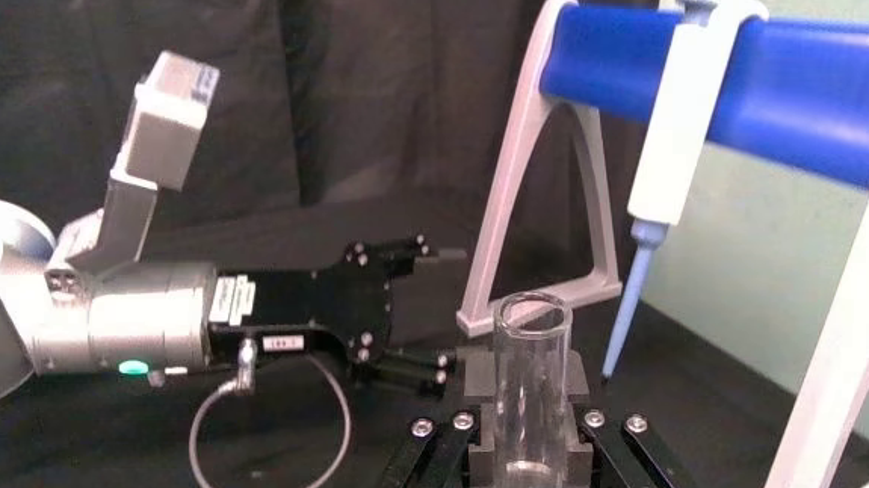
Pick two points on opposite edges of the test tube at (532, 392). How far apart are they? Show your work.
Actual size ~ 1.6 cm
Endpoints: (496, 392), (564, 392)
Apparent size = 564 - 496 = 68 px
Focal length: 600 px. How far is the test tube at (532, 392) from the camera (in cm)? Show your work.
Distance = focal length * actual size / apparent size = 600 * 1.6 / 68 = 14.1 cm
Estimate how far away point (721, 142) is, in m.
0.32
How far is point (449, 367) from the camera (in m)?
0.33
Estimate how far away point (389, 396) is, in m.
0.43
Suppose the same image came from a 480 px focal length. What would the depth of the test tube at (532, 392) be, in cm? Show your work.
Distance = focal length * actual size / apparent size = 480 * 1.6 / 68 = 11.3 cm
